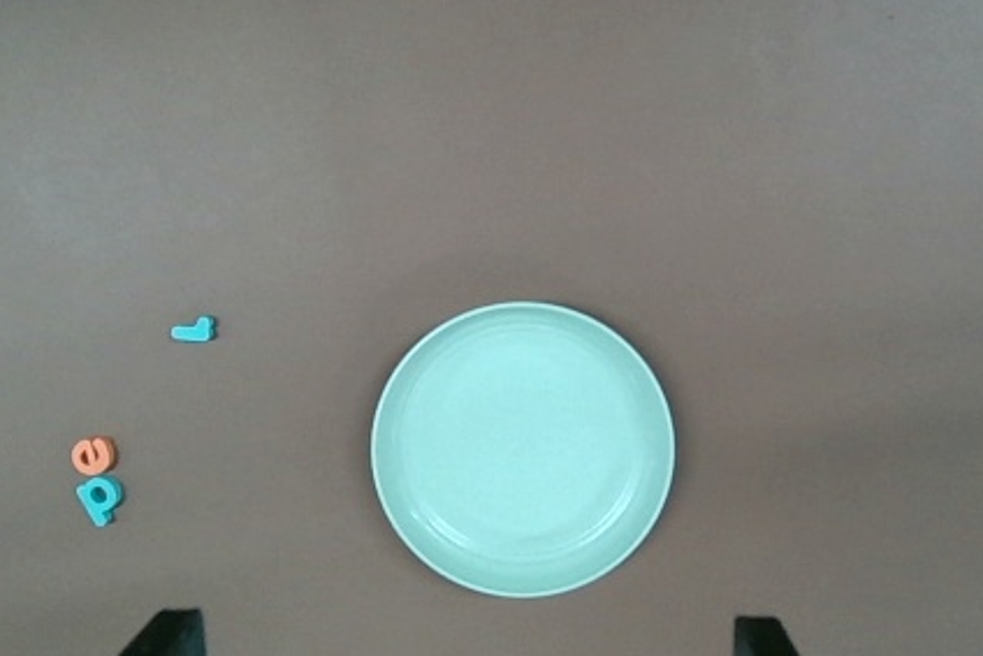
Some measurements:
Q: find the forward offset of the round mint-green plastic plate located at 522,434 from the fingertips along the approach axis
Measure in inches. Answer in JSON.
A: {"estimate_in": 17.2}
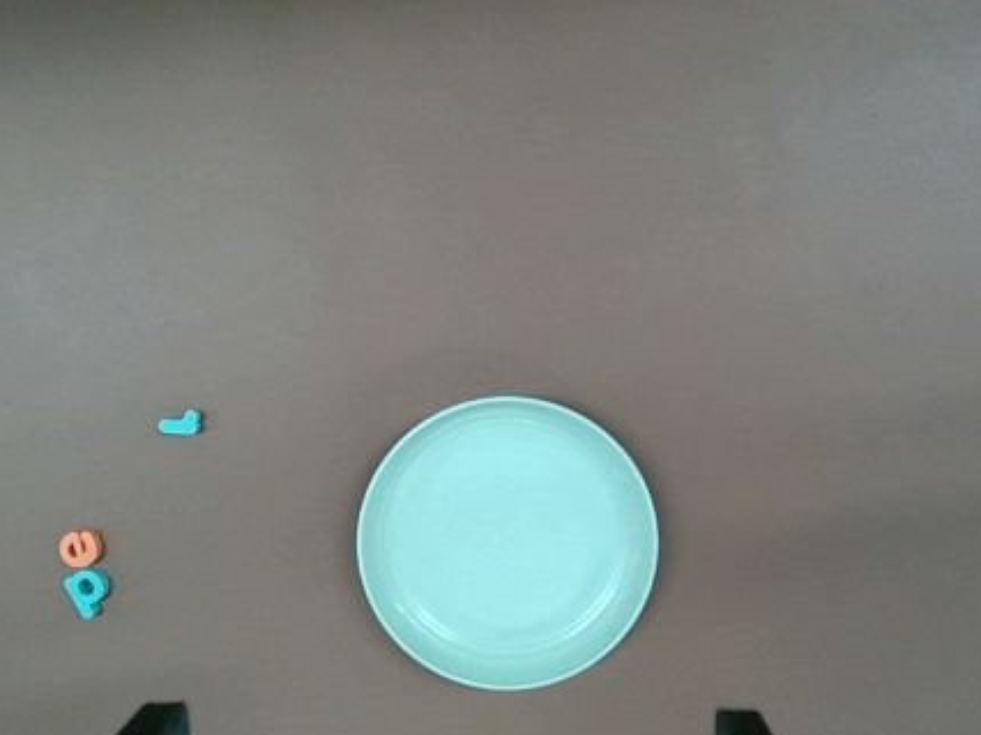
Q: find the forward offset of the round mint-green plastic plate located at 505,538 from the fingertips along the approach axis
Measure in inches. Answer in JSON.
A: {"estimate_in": 17.2}
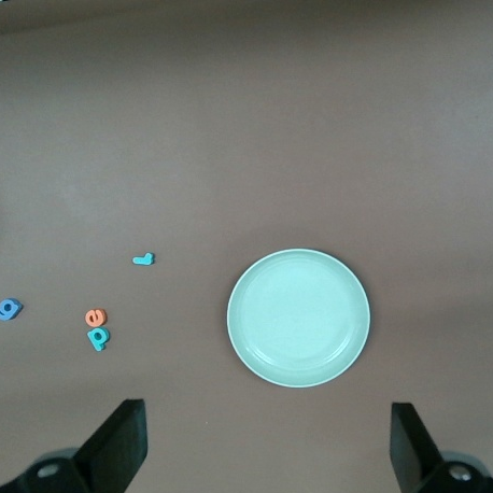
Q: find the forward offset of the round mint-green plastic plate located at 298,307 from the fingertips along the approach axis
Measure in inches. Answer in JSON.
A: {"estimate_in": 16.9}
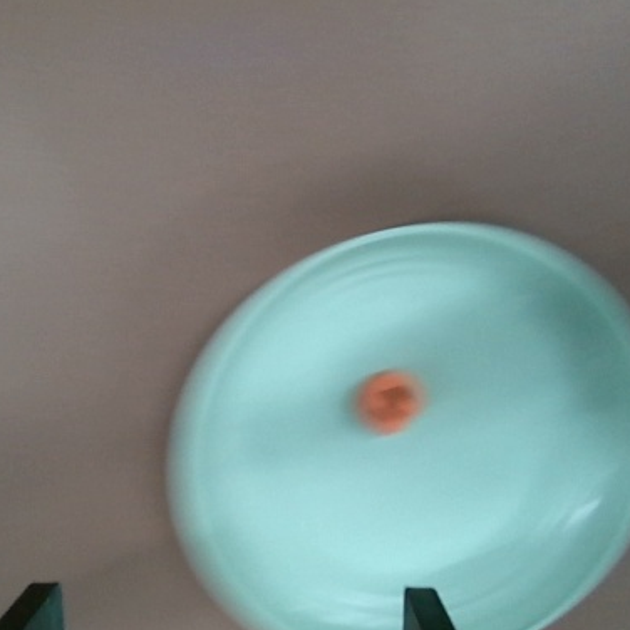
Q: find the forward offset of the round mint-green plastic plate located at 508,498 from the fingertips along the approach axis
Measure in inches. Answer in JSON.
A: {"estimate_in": 5.1}
